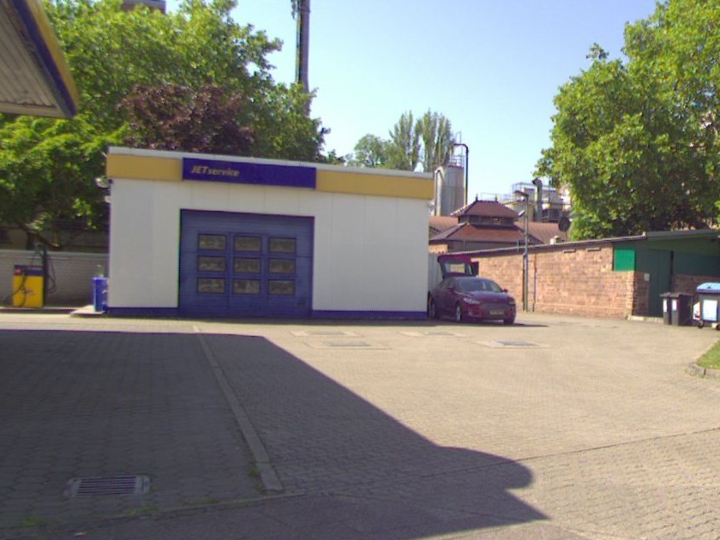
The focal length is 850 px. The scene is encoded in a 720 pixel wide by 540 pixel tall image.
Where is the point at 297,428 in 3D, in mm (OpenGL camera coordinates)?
(-563, -1436, -8177)

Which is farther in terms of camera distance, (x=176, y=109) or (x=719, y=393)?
(x=176, y=109)

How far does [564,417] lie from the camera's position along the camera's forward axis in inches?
361

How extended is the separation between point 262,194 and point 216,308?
344cm

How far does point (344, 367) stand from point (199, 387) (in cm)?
326

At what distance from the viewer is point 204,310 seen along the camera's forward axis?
83.6ft

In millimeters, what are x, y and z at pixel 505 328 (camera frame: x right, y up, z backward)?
(4108, -1598, -23644)

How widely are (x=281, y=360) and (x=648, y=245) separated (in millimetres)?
22121

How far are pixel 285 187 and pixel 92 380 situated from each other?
49.9 feet

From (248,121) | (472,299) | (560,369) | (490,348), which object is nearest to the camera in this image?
(560,369)

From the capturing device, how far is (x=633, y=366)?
1435 centimetres

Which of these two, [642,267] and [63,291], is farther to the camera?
[63,291]

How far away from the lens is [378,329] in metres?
22.5

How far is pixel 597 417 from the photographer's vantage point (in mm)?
9408

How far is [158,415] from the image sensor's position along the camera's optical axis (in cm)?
877

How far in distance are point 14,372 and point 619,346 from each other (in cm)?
1228

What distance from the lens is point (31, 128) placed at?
122ft

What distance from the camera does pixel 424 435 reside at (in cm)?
794

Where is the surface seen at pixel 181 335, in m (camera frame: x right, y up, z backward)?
(-3.66, -1.33, -18.71)

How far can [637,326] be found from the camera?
25.3 m

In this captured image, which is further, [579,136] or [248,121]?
[248,121]

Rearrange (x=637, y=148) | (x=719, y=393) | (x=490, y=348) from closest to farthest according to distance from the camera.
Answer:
1. (x=719, y=393)
2. (x=490, y=348)
3. (x=637, y=148)

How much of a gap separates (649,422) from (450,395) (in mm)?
2660
